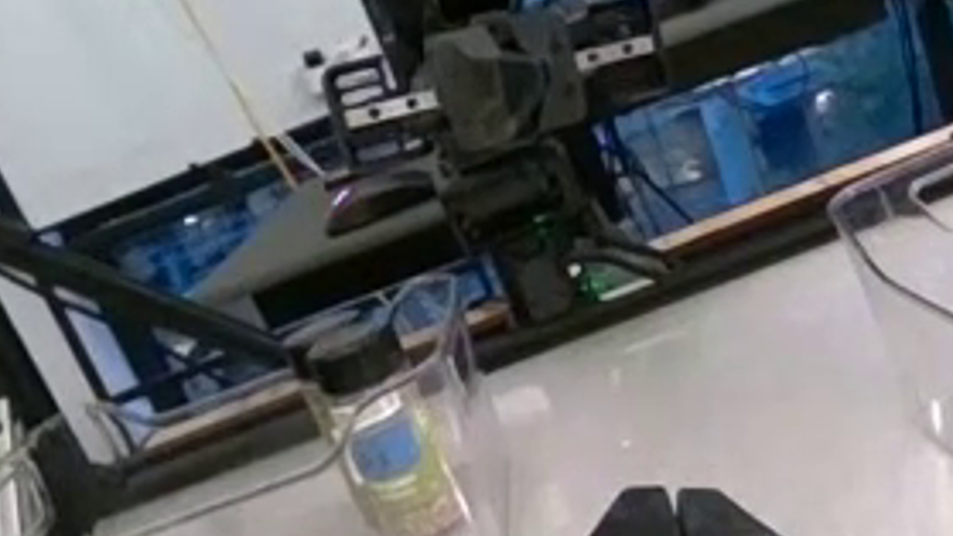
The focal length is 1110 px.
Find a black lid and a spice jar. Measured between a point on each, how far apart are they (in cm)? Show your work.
Black lid: pixel (356, 356), depth ≈ 53.4 cm
Spice jar: pixel (401, 479), depth ≈ 54.0 cm
Offset across the image ≈ 6.3 cm
Depth offset = 54.0 − 53.4 = 0.6 cm
Straight-line distance = √(offset across the image² + depth offset²) = √(6.3² + 0.6²) = 6.3 cm
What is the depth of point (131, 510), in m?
0.780
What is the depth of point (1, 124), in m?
2.636
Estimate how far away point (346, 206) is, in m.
1.113
